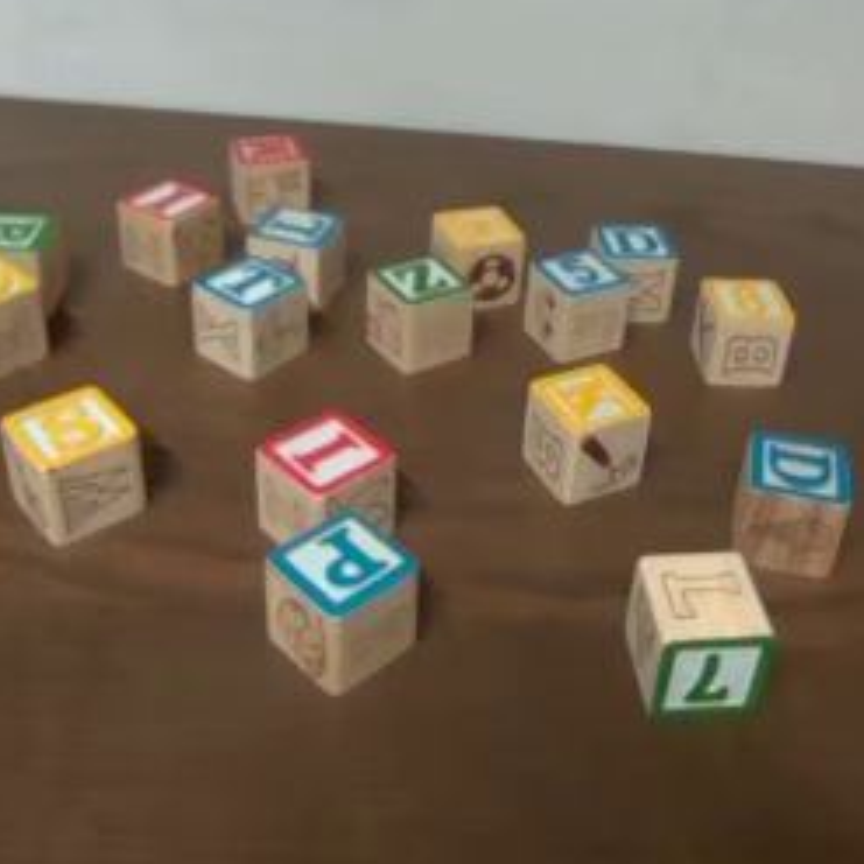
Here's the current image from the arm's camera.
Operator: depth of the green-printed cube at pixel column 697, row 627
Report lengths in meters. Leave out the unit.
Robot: 0.29
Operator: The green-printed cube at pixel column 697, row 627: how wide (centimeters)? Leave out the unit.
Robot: 4
